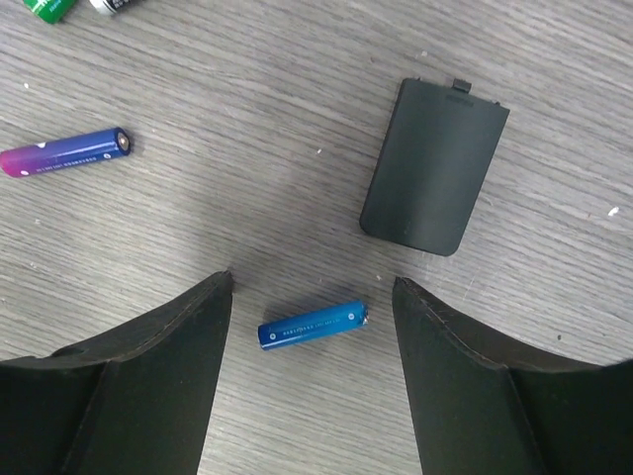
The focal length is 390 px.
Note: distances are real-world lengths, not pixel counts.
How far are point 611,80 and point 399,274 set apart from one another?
0.100 metres

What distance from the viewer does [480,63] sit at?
5.22 inches

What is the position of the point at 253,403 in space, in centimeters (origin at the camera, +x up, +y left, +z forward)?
(-7.1, 2.7, 16.4)

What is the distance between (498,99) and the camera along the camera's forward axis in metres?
0.135

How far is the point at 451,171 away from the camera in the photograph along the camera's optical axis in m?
0.137

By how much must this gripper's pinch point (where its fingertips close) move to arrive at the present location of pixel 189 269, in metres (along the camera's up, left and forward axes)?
(0.005, 0.047, 0.001)

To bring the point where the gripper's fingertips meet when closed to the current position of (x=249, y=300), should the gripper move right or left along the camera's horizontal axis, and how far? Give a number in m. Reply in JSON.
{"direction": "left", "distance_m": 0.024}

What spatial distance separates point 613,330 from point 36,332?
23.5 centimetres

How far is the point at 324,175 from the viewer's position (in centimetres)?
14.2

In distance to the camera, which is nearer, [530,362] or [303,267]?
[530,362]

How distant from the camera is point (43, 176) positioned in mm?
143

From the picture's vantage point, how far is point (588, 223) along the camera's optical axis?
145 mm

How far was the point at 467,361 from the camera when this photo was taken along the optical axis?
0.076m

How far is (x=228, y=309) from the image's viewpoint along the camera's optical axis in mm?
147

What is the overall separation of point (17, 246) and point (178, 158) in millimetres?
74

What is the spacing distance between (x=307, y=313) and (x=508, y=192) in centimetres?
8.8

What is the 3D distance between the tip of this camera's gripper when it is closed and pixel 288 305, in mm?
13

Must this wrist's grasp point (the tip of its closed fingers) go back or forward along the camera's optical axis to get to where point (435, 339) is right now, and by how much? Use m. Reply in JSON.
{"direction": "back", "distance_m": 0.053}

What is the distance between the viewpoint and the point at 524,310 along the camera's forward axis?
15.3cm

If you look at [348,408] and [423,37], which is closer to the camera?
[423,37]

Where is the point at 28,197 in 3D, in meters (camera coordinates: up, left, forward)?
(0.015, 0.110, 0.145)

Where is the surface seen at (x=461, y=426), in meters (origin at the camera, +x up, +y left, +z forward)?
(-0.039, -0.029, 0.079)

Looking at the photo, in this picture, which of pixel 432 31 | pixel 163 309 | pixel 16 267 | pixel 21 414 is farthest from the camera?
pixel 16 267

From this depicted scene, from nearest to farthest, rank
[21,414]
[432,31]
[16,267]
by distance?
[21,414] < [432,31] < [16,267]

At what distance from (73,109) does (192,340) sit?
9.7cm

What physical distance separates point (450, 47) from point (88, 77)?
0.127 m

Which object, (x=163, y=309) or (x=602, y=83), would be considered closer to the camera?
(x=163, y=309)
